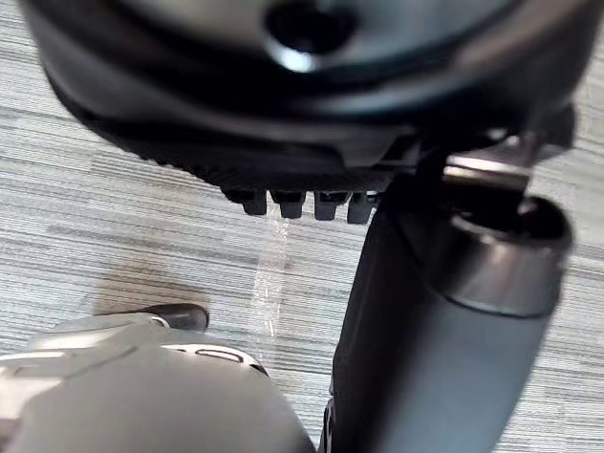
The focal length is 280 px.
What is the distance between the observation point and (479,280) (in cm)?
3.5

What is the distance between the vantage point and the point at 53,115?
50.6 centimetres

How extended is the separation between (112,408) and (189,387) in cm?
3.5

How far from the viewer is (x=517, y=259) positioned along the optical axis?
0.033m

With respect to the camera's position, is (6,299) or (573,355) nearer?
(6,299)

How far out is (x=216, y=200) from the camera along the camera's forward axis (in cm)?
51.9

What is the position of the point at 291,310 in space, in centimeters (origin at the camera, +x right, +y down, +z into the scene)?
(-1.8, 15.2, 50.7)

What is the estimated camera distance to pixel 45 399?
11.9 centimetres

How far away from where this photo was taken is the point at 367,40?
4.0cm

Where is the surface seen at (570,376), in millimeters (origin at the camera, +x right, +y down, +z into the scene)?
(575, 320, 560)

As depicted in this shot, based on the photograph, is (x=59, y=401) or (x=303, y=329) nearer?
(x=59, y=401)

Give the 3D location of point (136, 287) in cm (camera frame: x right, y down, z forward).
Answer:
(-27.6, 10.2, 48.0)

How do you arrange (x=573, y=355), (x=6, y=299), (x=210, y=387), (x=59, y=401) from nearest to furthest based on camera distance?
(x=59, y=401) < (x=210, y=387) < (x=6, y=299) < (x=573, y=355)

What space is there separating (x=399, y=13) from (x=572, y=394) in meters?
0.860

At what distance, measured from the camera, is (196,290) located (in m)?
0.491

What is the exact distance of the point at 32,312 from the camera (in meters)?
0.458

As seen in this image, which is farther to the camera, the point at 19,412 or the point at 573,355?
the point at 573,355

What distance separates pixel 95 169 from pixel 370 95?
58.7 cm

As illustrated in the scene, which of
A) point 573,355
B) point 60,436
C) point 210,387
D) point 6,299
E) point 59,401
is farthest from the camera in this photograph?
point 573,355

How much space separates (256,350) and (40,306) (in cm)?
35.0

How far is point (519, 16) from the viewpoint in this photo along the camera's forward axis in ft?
0.118

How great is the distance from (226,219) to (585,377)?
828 mm

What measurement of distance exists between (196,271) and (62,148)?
11.94 inches
